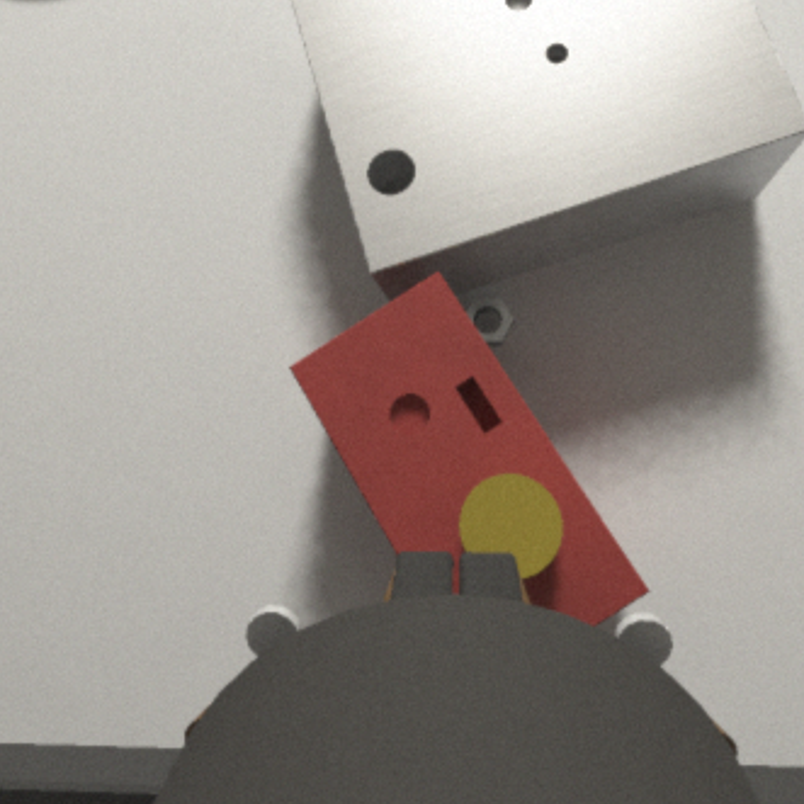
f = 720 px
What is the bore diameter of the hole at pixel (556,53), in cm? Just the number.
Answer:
0.7
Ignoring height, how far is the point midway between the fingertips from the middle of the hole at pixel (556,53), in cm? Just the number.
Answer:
15.3
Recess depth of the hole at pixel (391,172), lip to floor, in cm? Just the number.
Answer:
2.1
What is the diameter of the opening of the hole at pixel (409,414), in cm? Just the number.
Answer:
1.2
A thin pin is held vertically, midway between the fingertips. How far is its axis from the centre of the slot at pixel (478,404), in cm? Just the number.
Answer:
4.0
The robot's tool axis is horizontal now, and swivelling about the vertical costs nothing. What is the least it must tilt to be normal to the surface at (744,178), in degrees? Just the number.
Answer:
0
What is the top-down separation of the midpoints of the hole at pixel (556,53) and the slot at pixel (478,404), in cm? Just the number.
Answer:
11.4
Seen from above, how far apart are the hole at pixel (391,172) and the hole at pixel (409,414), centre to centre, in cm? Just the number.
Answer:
7.7
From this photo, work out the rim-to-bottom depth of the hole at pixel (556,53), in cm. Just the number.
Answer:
0.7
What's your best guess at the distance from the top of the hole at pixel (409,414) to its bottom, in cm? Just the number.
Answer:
0.4
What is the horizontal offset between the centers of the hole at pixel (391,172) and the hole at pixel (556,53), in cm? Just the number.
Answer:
6.5
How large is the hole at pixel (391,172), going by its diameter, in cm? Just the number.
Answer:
1.6
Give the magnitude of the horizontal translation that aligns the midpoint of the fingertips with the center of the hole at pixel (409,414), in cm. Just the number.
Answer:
4.3
